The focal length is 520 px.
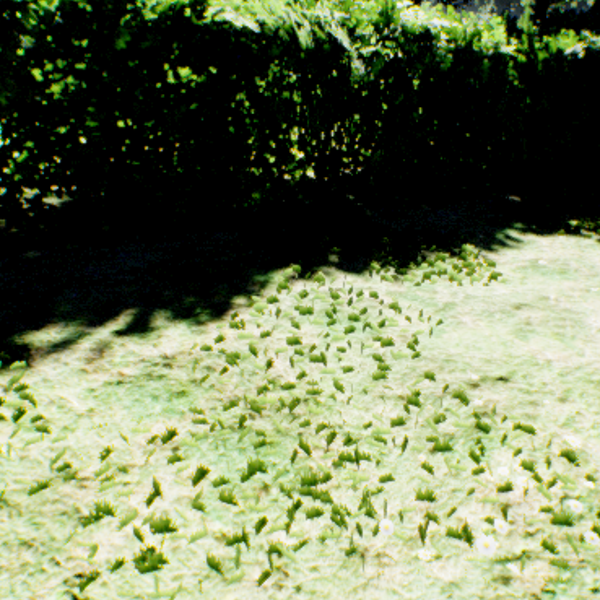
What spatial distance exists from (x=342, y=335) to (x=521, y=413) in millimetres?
1325

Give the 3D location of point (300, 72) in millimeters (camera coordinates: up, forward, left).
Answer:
(2404, 5553, -30)

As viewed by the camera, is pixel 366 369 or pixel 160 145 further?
pixel 160 145

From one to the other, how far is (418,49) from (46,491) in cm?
602

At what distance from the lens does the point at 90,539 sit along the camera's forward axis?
2546 millimetres

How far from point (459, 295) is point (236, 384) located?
2.26m

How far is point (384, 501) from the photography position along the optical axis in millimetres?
2563

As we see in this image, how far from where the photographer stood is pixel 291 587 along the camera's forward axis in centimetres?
230

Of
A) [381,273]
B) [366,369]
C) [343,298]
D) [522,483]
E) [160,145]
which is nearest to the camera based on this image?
[522,483]

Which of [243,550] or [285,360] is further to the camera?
[285,360]

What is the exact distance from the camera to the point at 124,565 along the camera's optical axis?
2433 millimetres

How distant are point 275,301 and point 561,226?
4.30 metres

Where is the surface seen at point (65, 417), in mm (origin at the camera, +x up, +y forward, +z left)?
(-683, 3188, 1335)

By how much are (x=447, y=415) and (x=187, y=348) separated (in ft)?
6.01

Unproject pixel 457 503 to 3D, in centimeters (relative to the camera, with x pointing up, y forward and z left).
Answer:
(-105, 260, -82)

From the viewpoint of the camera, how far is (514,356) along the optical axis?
369cm

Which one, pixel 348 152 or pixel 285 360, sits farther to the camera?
pixel 348 152

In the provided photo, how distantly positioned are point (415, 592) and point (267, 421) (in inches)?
52.6

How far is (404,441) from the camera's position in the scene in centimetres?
287

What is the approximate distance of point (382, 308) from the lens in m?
4.29

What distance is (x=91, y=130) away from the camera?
485cm

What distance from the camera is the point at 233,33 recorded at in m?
5.24

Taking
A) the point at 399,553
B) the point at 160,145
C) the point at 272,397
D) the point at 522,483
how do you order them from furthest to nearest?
1. the point at 160,145
2. the point at 272,397
3. the point at 522,483
4. the point at 399,553
